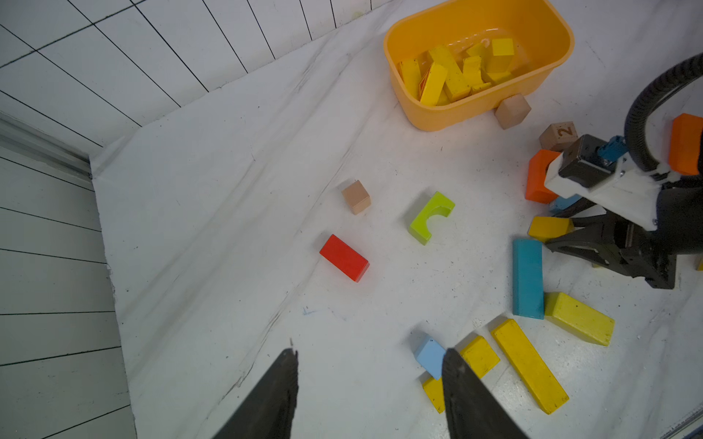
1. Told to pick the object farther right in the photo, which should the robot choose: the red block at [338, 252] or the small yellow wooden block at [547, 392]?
the small yellow wooden block
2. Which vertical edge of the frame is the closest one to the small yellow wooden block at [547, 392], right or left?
right
